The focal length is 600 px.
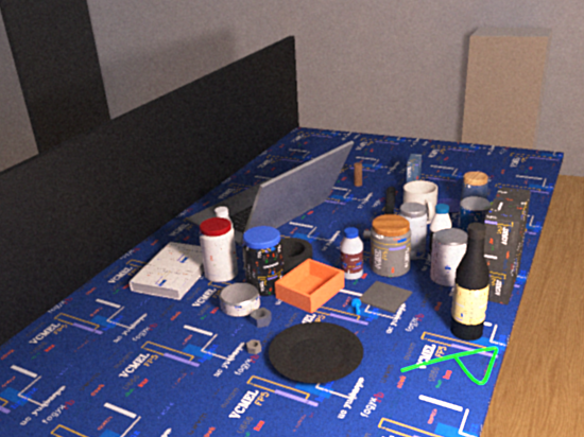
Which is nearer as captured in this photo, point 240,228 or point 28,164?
point 28,164

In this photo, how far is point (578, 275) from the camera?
2.614 m

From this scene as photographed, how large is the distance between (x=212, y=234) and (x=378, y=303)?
0.388 meters

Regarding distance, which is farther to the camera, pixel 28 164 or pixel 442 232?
pixel 442 232

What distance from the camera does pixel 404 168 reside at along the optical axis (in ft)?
6.320

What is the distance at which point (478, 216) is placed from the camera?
140.0 centimetres

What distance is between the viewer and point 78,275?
139.2cm

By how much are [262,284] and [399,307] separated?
0.961 feet

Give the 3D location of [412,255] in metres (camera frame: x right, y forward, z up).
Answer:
(0.278, 1.426, -0.085)

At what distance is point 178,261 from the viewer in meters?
1.439

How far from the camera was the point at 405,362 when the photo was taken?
1.127 metres

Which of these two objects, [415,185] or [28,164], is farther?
[415,185]

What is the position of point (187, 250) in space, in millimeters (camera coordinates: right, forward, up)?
(-259, 1483, -80)

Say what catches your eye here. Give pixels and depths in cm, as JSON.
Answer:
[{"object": "nut", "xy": [260, 317], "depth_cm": 123.4}, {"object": "bottle", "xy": [470, 287], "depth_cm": 111.9}, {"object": "jar", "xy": [218, 249], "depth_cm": 134.9}]

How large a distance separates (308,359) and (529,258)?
0.609 meters

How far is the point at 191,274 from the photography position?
1.385 meters

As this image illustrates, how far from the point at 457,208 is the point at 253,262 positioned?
0.647m

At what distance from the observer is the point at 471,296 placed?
44.34 inches
